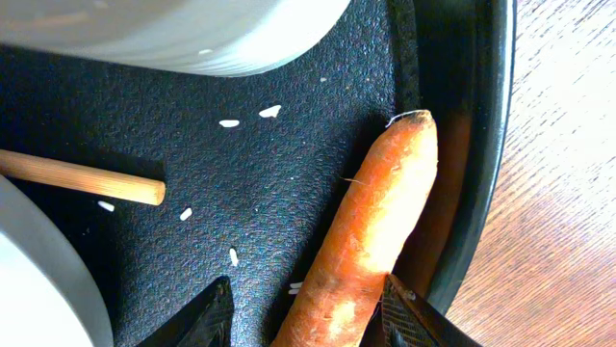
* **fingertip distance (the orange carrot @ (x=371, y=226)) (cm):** 2.7
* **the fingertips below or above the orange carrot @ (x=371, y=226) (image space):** below
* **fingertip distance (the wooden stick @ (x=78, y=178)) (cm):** 8.1
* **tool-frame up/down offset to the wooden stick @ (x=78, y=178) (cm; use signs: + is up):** 2.6
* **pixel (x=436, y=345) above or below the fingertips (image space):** below
